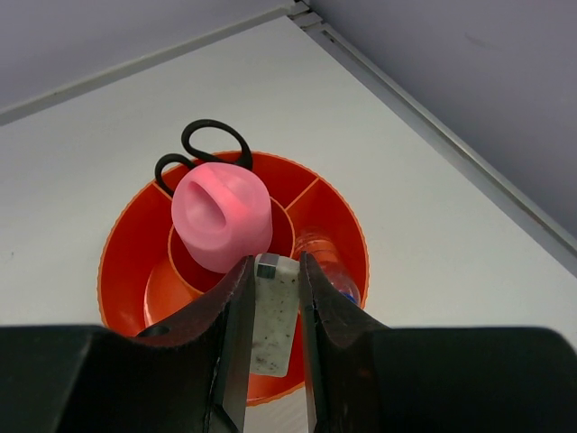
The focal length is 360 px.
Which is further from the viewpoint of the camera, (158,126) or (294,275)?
(158,126)

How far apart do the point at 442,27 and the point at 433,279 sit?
264 mm

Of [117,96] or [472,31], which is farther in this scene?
[117,96]

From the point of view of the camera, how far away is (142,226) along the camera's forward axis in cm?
22.0

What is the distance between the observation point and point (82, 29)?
372mm

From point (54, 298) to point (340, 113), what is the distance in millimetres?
314

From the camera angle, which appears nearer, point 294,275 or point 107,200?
point 294,275

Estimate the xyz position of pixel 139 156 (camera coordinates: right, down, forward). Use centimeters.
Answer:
(-14.6, -6.0, 34.2)

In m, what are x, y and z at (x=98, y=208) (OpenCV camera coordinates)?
(-0.169, -0.009, 0.312)

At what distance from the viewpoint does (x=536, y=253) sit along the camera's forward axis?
0.313 m

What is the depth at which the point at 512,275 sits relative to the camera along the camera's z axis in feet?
0.988

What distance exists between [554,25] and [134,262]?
36.9cm

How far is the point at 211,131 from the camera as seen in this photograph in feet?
1.186

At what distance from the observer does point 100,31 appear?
0.383m

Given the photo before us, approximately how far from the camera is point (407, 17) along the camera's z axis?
397mm

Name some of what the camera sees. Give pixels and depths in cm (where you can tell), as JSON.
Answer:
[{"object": "pale speckled eraser", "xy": [273, 330], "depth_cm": 14.9}, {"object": "pink-capped bottle", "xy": [223, 217], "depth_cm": 13.8}, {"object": "red-orange bowl", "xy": [117, 262], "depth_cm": 20.4}, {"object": "blue cap", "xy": [351, 296]}]

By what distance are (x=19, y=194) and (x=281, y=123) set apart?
25.3cm

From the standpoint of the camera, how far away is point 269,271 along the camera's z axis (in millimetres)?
138
